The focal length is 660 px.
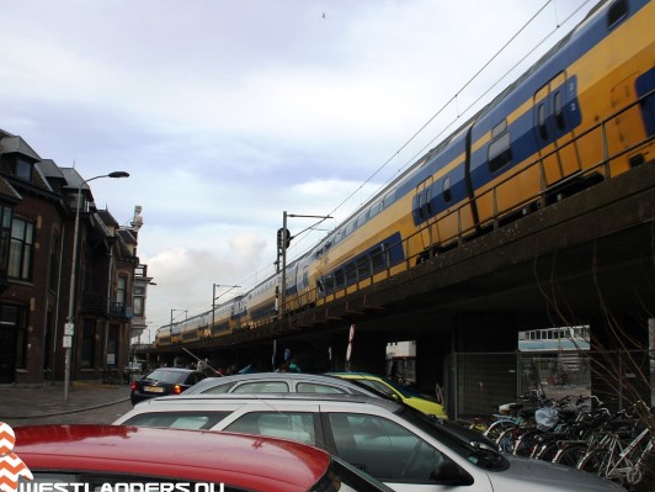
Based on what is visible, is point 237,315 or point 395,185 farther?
point 237,315

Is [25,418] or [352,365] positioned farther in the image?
[352,365]

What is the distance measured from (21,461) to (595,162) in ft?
32.6

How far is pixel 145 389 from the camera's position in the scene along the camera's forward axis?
61.1 ft

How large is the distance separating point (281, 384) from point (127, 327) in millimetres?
51281

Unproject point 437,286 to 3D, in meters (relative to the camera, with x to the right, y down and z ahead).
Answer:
(2.33, 0.86, 13.82)

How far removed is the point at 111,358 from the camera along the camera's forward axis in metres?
52.1

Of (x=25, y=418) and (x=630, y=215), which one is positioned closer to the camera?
(x=630, y=215)

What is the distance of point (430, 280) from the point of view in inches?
561

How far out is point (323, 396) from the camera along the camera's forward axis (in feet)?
18.2

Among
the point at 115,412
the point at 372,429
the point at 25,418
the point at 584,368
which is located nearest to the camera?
the point at 372,429

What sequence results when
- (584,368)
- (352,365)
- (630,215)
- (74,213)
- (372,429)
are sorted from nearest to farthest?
(372,429), (630,215), (584,368), (352,365), (74,213)

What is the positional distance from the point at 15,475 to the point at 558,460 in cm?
744

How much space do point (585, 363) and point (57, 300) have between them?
29901 mm

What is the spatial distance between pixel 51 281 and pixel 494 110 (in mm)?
27573

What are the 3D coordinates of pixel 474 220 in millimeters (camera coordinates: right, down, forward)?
(3476, -610, 15444)

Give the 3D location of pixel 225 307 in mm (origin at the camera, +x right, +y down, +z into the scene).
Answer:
(-9859, 5984, 63817)

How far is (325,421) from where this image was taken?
5132 mm

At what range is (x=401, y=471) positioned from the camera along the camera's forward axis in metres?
4.93

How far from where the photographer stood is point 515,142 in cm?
1320

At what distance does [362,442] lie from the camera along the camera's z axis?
505cm

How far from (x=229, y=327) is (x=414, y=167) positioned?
139 feet

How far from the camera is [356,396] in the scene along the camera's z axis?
5.74m
